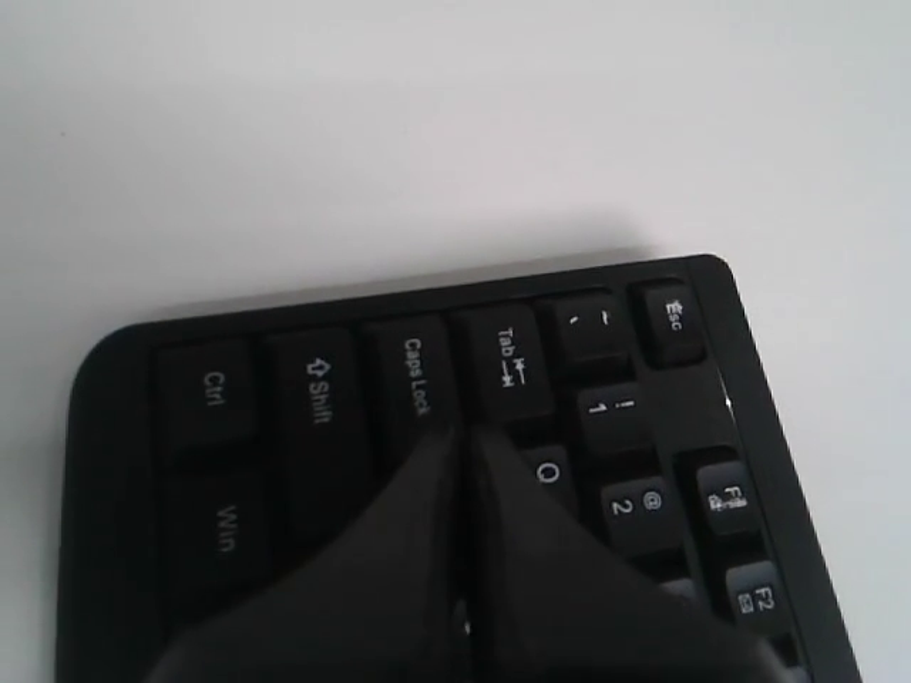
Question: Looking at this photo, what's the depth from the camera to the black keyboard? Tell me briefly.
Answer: Maybe 5.0 in.

